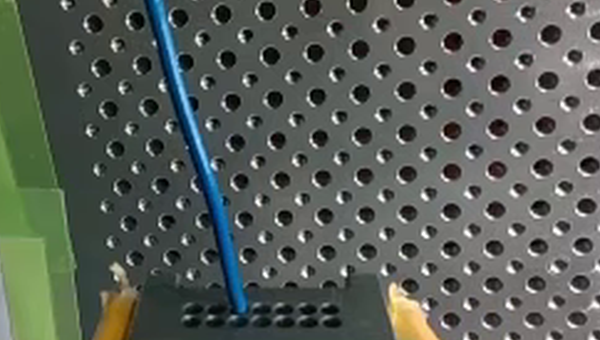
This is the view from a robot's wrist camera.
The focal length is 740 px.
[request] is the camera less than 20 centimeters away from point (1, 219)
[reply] no
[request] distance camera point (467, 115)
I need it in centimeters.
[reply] Approximately 34.5 centimeters.
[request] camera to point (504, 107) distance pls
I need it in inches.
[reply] Around 13.5 inches.
